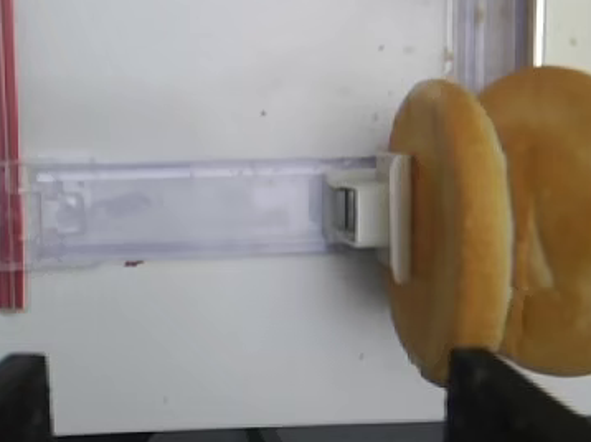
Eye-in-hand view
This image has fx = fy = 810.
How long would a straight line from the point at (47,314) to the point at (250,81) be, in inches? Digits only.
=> 4.4
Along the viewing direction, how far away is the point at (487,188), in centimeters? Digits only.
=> 21.1
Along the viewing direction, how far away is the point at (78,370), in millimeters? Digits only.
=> 294
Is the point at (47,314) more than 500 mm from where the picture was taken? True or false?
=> False.
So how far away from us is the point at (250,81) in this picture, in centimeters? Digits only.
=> 29.2
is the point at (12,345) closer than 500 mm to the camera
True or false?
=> True.
